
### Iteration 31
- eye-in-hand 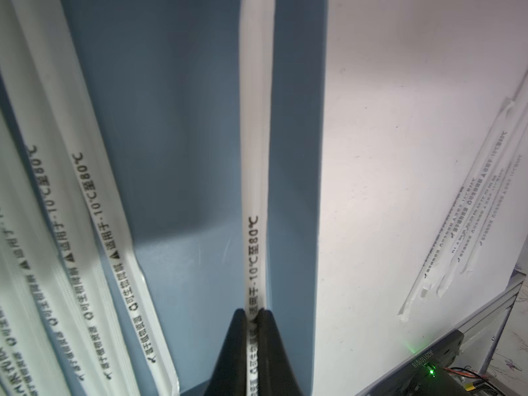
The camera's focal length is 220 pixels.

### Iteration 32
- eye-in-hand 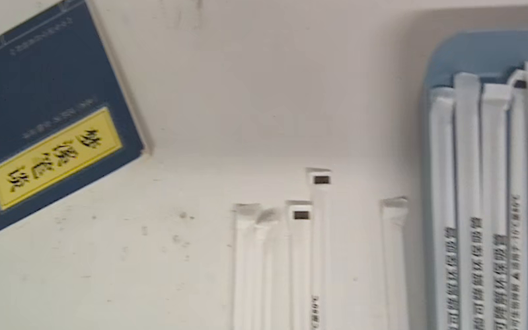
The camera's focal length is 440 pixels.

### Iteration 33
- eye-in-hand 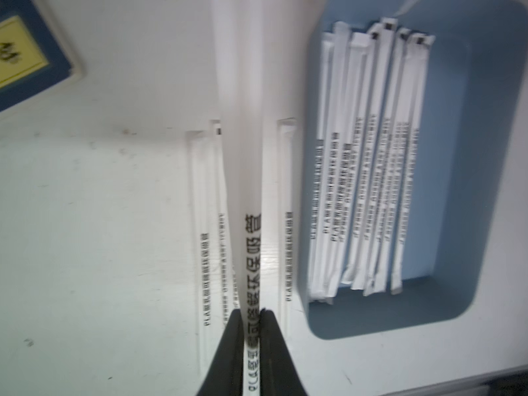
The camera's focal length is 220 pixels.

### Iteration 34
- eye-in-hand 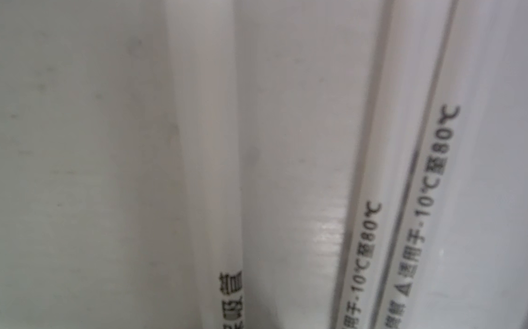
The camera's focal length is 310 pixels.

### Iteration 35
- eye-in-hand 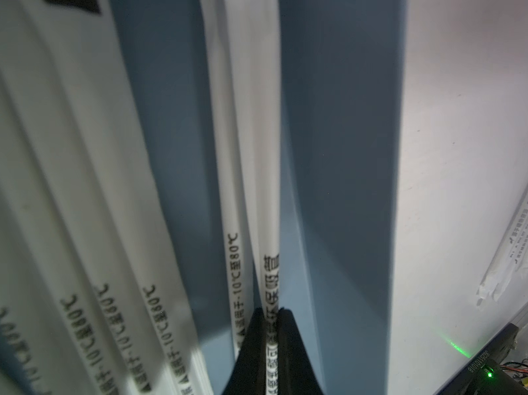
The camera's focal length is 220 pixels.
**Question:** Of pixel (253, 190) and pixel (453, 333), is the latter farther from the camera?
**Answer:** Yep

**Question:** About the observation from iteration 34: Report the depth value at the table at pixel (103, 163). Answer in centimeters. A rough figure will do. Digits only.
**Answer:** 7

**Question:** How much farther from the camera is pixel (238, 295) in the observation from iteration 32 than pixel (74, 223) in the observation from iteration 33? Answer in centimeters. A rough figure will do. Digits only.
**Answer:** 10

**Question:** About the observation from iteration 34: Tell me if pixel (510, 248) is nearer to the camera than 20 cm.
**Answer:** Yep

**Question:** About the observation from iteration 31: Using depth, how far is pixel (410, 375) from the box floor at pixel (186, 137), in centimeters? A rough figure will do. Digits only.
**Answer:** 43

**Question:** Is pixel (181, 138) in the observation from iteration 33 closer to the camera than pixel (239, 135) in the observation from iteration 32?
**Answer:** Yep

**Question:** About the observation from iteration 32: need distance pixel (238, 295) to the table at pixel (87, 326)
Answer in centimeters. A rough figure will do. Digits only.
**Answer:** 10

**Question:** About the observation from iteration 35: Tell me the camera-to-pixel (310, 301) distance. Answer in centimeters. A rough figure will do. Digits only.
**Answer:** 13

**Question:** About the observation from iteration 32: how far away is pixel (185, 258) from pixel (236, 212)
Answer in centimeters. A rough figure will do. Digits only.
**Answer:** 4

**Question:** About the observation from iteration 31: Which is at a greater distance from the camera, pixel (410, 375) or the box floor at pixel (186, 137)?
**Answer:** pixel (410, 375)

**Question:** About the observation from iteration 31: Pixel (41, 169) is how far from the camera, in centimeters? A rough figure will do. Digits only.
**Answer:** 8

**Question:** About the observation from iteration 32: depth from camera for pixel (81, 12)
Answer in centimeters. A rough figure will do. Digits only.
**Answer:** 31

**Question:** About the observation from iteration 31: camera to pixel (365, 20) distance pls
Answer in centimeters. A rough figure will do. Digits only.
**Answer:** 13

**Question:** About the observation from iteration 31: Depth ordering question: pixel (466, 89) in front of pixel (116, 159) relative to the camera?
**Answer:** Nope

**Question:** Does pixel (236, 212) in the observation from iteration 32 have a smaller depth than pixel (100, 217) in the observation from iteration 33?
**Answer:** Nope

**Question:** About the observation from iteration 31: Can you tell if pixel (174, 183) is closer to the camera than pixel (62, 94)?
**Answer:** Nope

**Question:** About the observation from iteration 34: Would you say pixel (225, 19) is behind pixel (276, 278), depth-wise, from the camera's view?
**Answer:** Nope

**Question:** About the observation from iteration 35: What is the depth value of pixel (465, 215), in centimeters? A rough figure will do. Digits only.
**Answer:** 16

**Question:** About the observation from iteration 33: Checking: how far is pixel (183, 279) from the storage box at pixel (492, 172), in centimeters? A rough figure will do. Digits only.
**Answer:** 31

